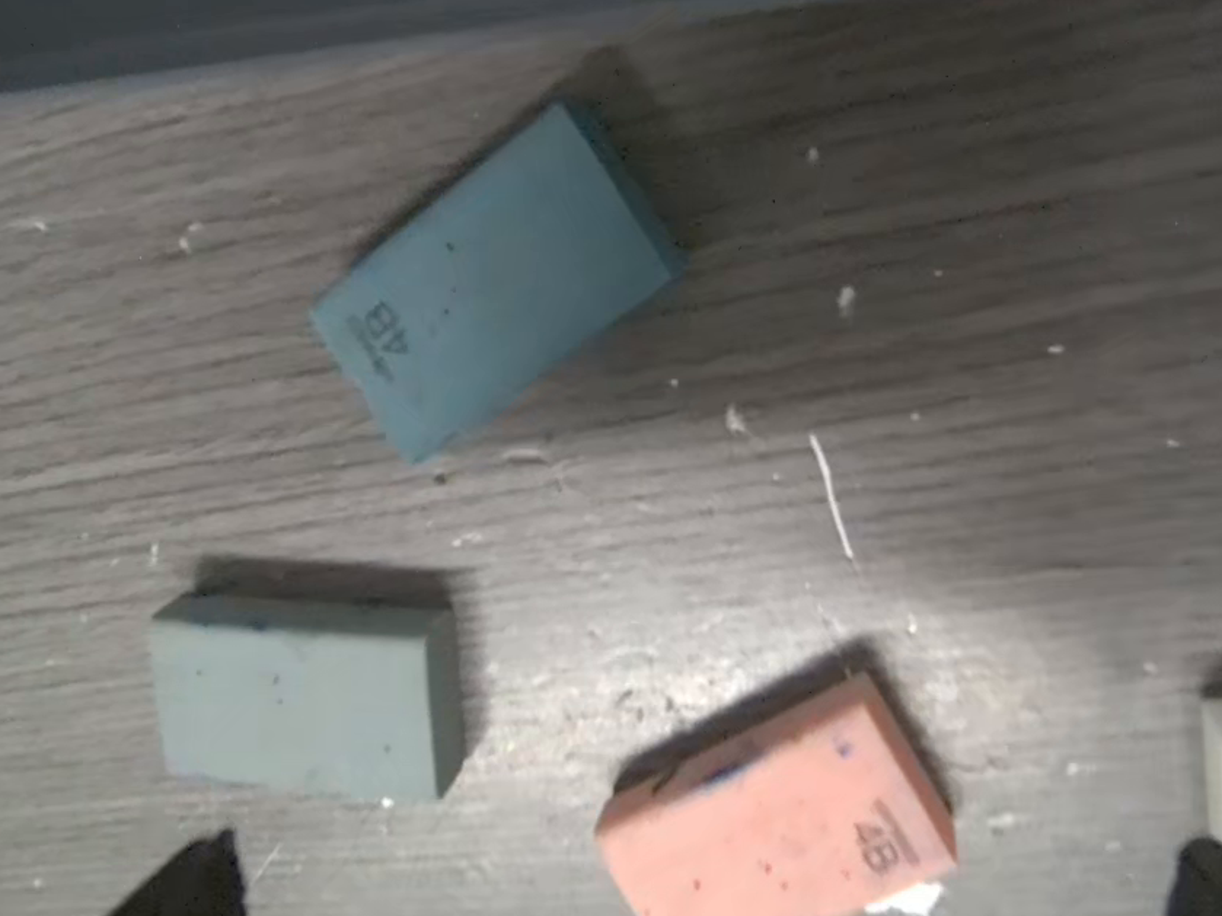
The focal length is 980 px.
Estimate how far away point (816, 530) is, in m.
0.134
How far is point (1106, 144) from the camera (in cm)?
11.7
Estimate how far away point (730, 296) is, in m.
0.130
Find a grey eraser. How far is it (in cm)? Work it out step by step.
Pixel: (309, 699)
Edge pixels: (155, 691), (459, 705)
Size in the image = sqrt((459 - 155)^2 + (705 - 691)^2) = 304 px
True size: about 4.8 cm
Depth = focal length * true size / size in the image = 980 * 4.8 / 304 = 15.5 cm
